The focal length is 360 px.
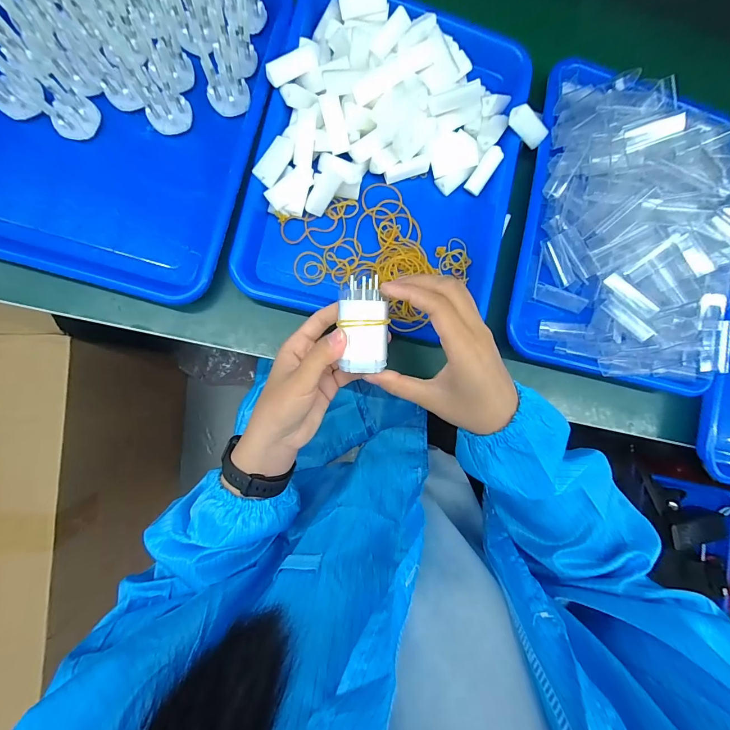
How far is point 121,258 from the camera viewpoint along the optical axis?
32.4cm

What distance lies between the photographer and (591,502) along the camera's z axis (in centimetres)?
29.6

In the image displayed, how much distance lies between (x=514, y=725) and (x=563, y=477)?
0.15 metres

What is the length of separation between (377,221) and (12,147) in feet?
1.09

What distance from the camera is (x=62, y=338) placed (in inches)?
19.54

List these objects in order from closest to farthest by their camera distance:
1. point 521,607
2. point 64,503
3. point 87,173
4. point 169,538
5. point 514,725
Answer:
point 514,725 < point 521,607 < point 169,538 < point 87,173 < point 64,503

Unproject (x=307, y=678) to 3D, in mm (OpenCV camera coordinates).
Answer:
(-32, 171, 200)

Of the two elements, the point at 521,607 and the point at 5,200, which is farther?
the point at 5,200

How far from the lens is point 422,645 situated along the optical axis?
222mm

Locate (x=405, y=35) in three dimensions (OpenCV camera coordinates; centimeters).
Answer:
(4.0, -32.7, 34.4)

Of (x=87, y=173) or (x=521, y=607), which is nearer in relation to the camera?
(x=521, y=607)

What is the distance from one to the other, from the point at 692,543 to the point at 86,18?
3.989ft

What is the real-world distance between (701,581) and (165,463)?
1206mm

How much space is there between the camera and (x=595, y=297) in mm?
388

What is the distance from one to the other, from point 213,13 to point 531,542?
56.4cm

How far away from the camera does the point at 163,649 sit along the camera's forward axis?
21.5cm

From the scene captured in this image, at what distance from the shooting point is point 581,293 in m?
0.40

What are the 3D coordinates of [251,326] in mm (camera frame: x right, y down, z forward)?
(-111, -39, 346)

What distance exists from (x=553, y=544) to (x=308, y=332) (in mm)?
283

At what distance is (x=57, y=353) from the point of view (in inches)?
19.49

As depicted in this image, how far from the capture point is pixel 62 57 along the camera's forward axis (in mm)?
292

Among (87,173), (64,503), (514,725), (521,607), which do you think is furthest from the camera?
(64,503)
